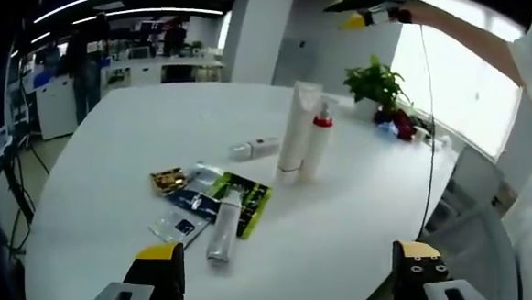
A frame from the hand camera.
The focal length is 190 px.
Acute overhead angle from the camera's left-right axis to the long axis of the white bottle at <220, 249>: 88°
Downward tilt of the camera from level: 28°
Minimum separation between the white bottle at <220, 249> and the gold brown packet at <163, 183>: 83 millimeters
